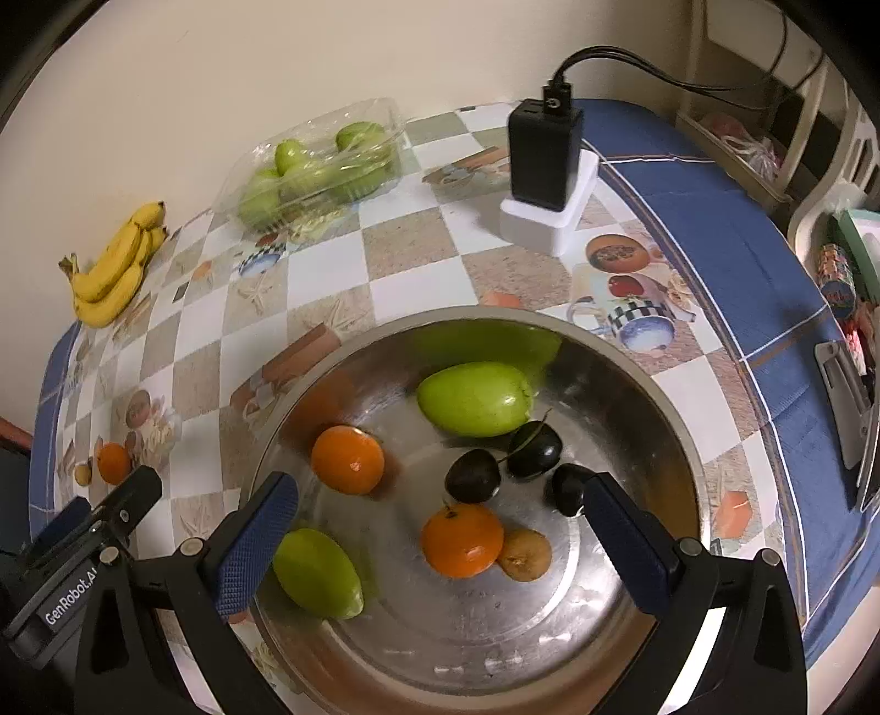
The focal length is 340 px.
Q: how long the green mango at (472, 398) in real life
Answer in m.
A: I'd say 0.055 metres.
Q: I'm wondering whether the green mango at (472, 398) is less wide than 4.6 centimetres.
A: yes
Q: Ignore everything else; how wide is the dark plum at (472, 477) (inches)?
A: I'd estimate 1.0 inches.
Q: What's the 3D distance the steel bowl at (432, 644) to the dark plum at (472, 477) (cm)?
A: Straight line: 9.7 centimetres.
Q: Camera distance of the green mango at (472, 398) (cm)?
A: It's about 15.2 centimetres away.
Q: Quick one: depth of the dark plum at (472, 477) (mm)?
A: That's 147 millimetres.
